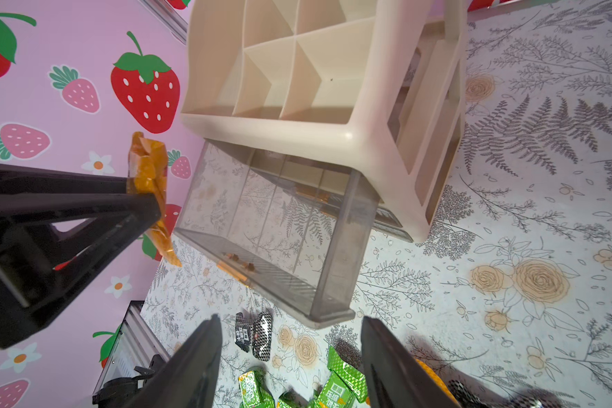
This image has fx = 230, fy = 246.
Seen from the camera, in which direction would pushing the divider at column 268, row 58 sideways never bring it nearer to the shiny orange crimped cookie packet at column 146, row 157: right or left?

right

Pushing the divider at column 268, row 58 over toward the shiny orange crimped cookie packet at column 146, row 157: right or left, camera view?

left

